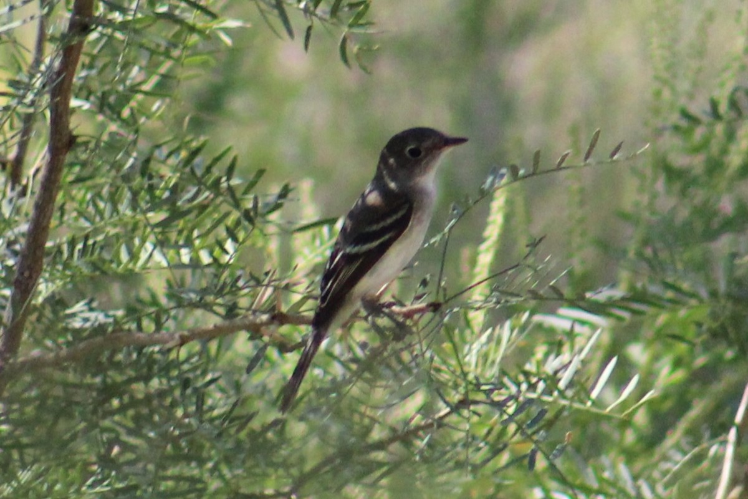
Question: Looking at this picture, how long is the small flycatcher bird located at (377, 236) in millimetres?
Answer: It comes to about 126 mm.

Question: Work out how far the small flycatcher bird located at (377, 236) is from the camera's viewpoint. Report lengths in millimetres.
Answer: 595 mm.

